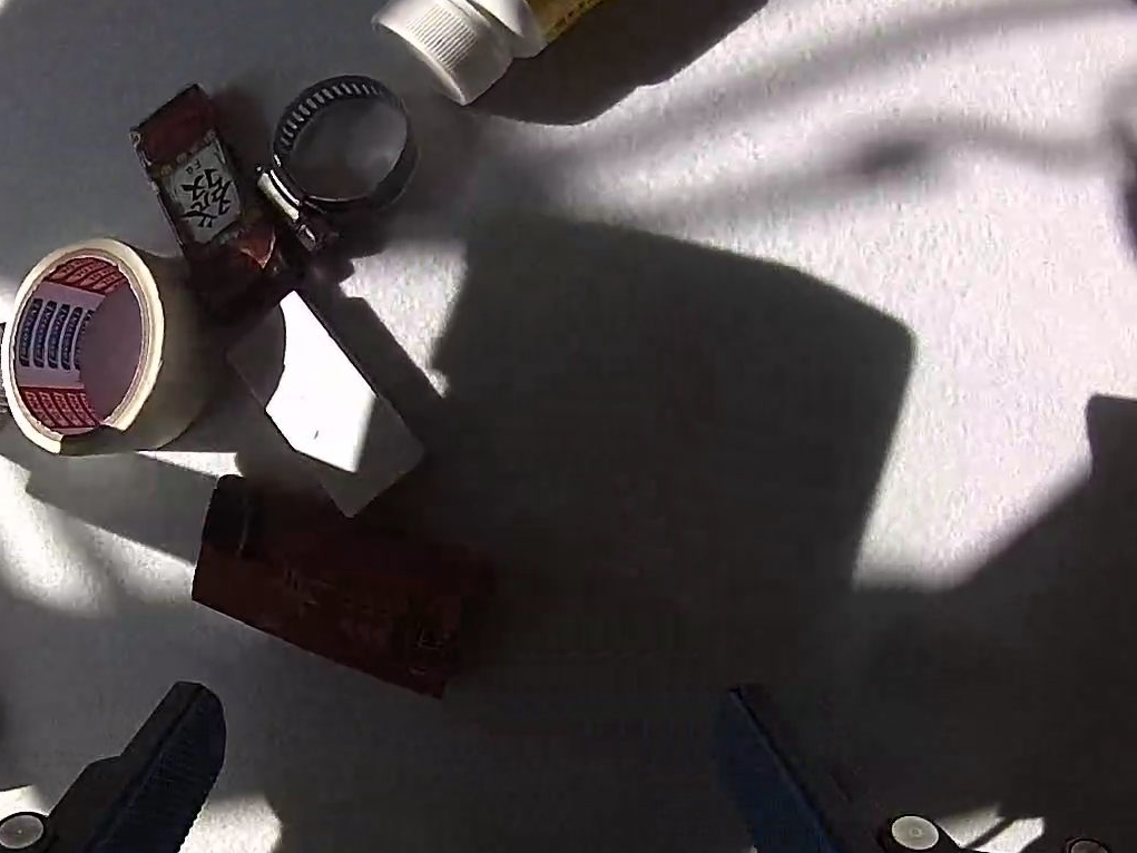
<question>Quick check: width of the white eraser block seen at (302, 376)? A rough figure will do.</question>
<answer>~2 centimetres</answer>
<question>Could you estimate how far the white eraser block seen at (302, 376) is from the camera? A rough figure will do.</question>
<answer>~15 centimetres</answer>
